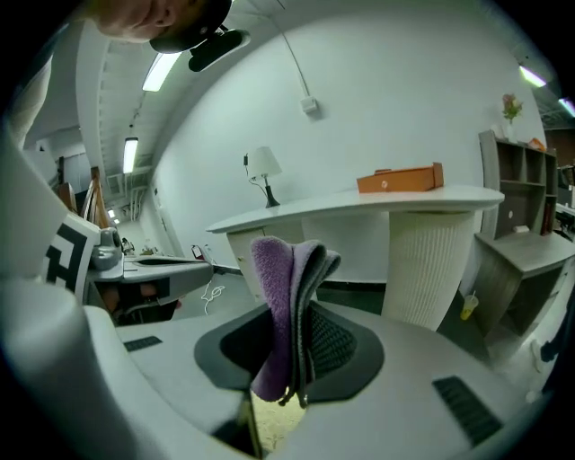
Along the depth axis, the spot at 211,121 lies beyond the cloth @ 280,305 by 0.950 m.
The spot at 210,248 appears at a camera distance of 1.812 m.
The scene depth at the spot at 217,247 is 1.690 m.
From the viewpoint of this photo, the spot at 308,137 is 0.740 m away.
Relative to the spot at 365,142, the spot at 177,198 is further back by 1.294 m.
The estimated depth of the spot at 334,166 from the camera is 0.741 m.
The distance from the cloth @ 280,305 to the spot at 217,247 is 1.856 m.
